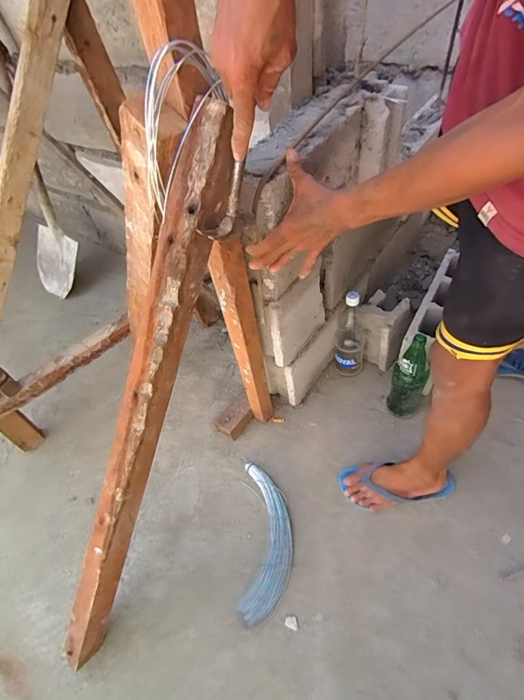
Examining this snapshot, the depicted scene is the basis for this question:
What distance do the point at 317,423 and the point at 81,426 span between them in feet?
2.314

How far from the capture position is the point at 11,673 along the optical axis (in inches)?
28.96

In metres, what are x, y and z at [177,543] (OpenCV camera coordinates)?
(-0.199, 0.455, 0.838)

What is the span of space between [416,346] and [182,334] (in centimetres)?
52.5

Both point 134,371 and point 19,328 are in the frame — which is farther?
point 19,328

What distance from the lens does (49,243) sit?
55.73 inches

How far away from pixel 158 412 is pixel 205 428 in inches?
20.07

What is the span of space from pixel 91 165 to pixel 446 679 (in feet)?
5.308

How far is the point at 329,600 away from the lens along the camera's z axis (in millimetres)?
740

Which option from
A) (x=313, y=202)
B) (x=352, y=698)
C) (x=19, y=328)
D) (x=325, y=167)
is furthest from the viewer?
(x=19, y=328)

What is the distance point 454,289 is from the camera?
1.557ft

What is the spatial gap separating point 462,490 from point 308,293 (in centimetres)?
61.1

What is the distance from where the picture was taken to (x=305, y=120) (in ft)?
1.957

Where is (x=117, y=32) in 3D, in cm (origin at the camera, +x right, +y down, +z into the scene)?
(-32.1, -70.2, 78.9)

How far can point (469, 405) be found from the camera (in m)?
0.553

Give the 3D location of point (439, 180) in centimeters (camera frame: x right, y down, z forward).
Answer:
(15.4, -14.7, 30.9)

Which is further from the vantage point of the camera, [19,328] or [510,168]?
[19,328]

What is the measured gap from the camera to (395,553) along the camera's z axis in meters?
0.785

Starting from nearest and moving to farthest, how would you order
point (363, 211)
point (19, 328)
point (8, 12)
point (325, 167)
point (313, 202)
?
point (363, 211)
point (313, 202)
point (325, 167)
point (8, 12)
point (19, 328)

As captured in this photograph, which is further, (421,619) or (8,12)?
(8,12)

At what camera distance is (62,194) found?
4.970ft

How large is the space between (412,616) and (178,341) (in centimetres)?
73.1

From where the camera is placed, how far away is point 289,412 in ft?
3.293
